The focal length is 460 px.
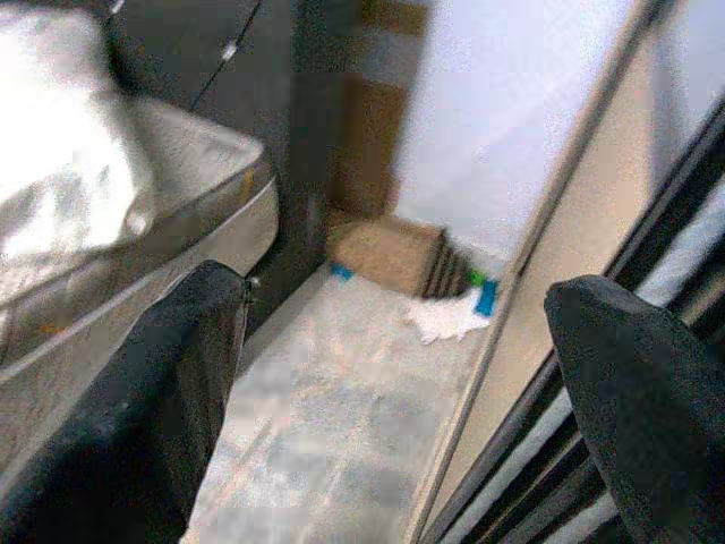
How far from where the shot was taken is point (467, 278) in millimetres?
1172

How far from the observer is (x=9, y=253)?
1.794 feet

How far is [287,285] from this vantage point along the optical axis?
41.45 inches

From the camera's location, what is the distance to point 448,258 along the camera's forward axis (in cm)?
116.9

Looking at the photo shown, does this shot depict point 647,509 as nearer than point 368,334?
Yes

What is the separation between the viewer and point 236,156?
0.820m

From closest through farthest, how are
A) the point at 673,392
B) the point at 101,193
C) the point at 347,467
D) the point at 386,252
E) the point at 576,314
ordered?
the point at 673,392, the point at 576,314, the point at 101,193, the point at 347,467, the point at 386,252

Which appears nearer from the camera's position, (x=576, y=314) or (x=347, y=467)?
(x=576, y=314)

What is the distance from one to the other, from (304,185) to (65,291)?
485 mm

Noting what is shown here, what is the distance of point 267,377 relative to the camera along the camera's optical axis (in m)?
0.928

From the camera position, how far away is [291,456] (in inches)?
32.66

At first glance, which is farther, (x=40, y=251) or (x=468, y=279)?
(x=468, y=279)

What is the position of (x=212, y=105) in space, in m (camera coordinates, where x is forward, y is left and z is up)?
(0.865, 0.285, 0.304)

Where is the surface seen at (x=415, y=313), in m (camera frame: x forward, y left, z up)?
(1.100, -0.124, -0.112)

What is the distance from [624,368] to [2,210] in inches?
25.36

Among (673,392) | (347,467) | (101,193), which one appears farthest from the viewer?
(347,467)

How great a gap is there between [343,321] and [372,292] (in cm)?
11.7

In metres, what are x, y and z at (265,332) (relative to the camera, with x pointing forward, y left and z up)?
(1.002, 0.213, -0.144)

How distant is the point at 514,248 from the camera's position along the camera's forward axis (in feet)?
3.785

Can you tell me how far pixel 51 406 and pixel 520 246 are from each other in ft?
3.168

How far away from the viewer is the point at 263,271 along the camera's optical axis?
3.070 feet

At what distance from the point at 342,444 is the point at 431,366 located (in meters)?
0.266

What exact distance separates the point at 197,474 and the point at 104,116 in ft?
2.137
